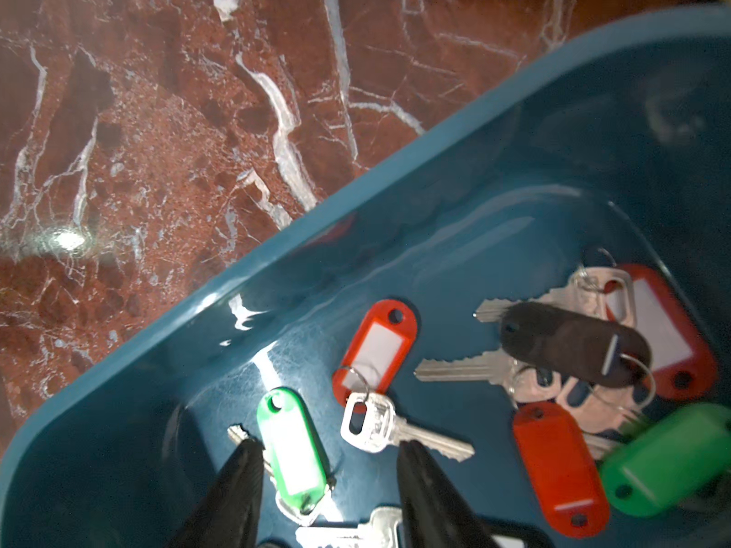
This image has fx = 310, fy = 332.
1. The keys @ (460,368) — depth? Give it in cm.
13.1 cm
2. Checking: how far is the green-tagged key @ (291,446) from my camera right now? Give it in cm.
13.1 cm
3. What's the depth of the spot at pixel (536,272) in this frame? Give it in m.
0.129 m
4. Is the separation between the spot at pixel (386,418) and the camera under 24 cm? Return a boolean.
True
